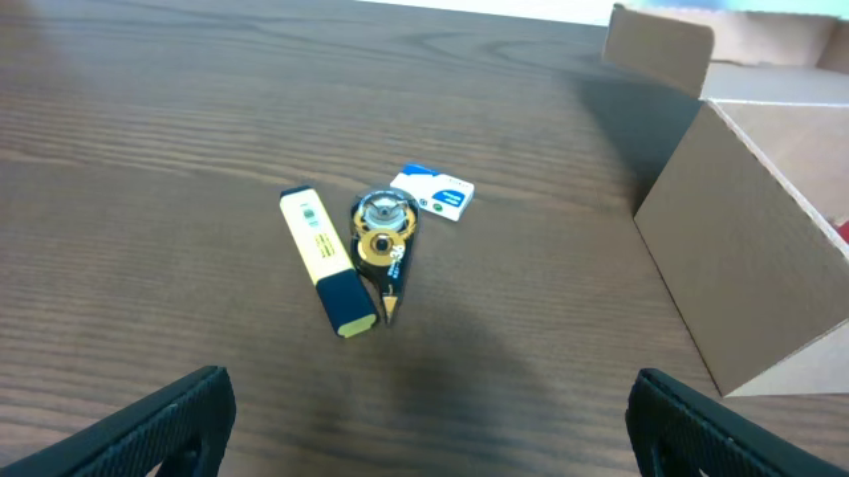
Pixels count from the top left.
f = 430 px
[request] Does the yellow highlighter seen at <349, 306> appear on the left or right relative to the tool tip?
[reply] left
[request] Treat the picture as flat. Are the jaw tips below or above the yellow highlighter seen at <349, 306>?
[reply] below
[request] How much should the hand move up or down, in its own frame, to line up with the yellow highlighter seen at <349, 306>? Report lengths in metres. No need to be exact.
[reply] down 0.06 metres
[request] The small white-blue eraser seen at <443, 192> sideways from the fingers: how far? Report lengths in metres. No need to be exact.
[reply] right 0.01 metres
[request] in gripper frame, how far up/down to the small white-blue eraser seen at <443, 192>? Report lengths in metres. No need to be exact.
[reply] down 0.03 metres
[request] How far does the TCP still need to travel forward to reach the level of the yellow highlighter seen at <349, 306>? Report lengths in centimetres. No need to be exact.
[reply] 12 centimetres
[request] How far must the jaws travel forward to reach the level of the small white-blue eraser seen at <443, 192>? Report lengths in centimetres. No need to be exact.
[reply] 21 centimetres
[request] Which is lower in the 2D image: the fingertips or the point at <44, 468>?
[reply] the point at <44, 468>
